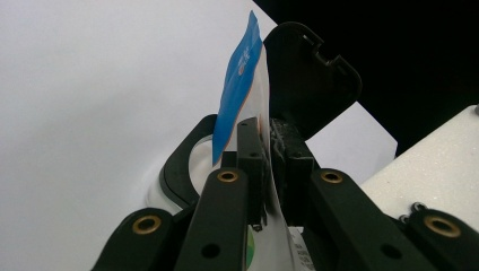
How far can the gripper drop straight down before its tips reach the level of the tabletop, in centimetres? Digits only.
14.6
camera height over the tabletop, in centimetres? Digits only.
23.0
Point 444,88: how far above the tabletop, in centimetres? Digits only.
6.6
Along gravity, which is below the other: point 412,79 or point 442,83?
point 412,79
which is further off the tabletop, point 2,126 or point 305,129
point 305,129
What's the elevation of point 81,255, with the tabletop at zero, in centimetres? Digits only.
0.0
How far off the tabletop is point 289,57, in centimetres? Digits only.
13.9
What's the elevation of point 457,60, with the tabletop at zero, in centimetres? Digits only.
11.2
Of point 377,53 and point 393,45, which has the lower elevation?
point 377,53
